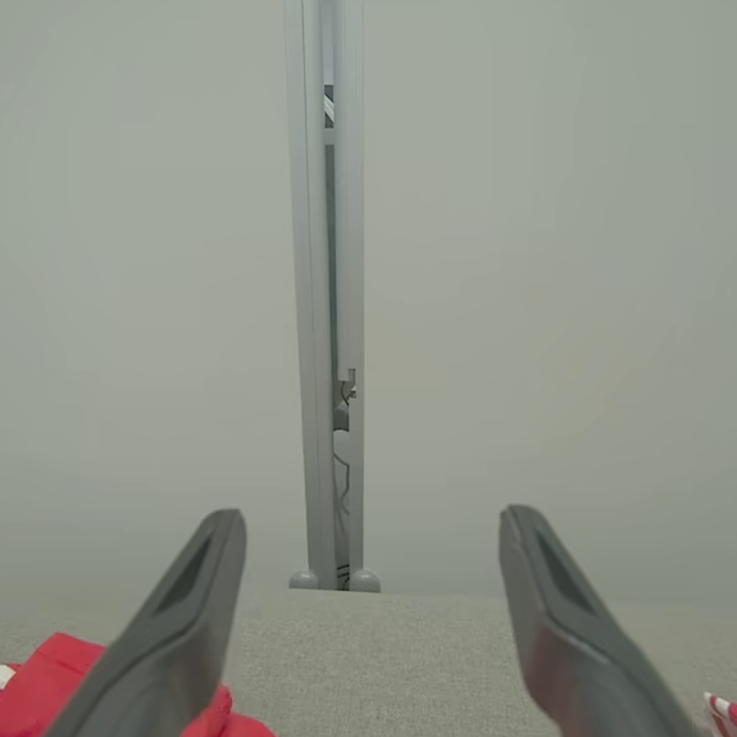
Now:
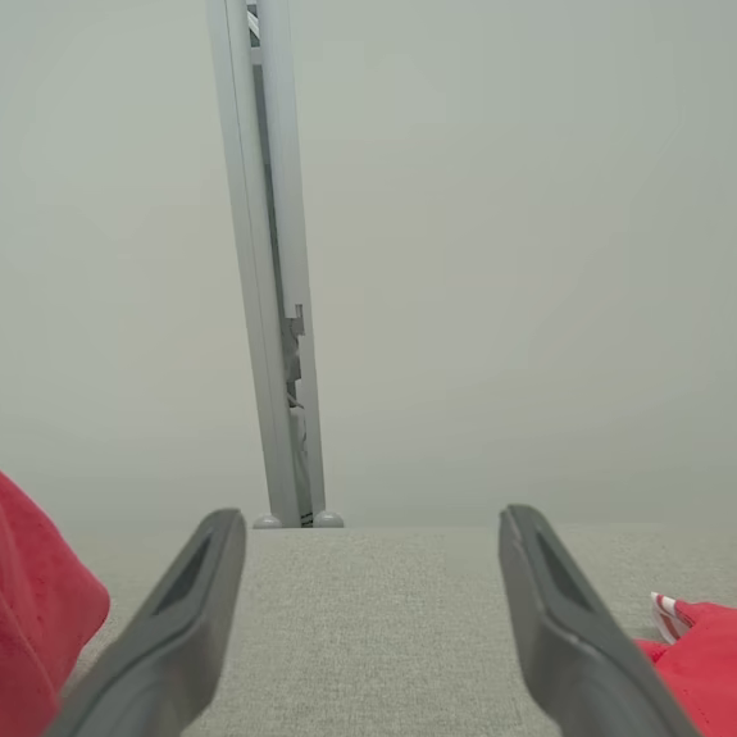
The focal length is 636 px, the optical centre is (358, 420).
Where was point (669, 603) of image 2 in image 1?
[723, 705]
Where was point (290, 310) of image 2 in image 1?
[342, 367]
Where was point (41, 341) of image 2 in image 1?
[99, 384]
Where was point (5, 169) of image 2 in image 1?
[81, 222]
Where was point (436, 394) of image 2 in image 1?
[480, 459]
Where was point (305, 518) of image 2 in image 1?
[342, 576]
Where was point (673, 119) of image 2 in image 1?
[729, 205]
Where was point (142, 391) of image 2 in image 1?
[192, 438]
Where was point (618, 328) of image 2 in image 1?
[667, 405]
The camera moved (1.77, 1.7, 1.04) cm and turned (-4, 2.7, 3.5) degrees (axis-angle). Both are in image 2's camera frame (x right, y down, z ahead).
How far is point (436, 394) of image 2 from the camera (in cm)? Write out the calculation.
Match in image 1: (480, 459)
Lens distortion: small
Corrected for the turn = (480, 459) rotated by (4, -2.7, -3.5) degrees = (450, 408)
Shift in x = 450 - 436 = 14 px
Pixels from centre = 450 - 358 = 92 px
Depth = (focal length * move right - pixels from centre * move ahead) / shift = (636 * 1.77 - 92 * 1.04) / 14 = (1125.72 - 95.68) / 14 = 1030.04 / 14 = 73.6 cm
